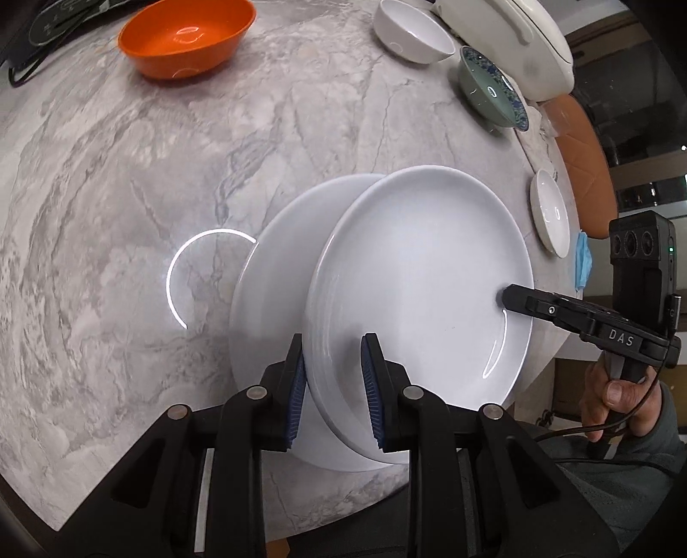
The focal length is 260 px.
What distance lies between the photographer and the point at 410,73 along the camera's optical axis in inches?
9.67

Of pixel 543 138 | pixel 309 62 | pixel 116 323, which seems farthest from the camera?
pixel 543 138

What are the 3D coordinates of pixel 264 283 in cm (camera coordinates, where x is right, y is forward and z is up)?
(-4.0, 14.6, -0.4)

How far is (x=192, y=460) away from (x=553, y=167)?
0.601 meters

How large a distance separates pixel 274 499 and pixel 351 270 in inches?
7.86

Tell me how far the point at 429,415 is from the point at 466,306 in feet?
0.369

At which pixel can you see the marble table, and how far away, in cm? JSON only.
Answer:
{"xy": [129, 172], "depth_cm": 13.4}

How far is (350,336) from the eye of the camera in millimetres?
128

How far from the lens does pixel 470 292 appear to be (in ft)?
0.524

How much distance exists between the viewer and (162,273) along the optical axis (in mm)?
144

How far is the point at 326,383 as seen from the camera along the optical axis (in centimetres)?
11.6

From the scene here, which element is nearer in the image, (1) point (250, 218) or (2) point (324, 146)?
(1) point (250, 218)

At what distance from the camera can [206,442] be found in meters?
0.061

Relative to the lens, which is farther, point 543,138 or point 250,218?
point 543,138

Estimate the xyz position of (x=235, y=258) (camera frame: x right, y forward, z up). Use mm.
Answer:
(-66, 164, 12)

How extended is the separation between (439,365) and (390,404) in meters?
0.095

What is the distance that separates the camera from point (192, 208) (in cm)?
15.4

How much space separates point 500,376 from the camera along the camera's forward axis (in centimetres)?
16.2
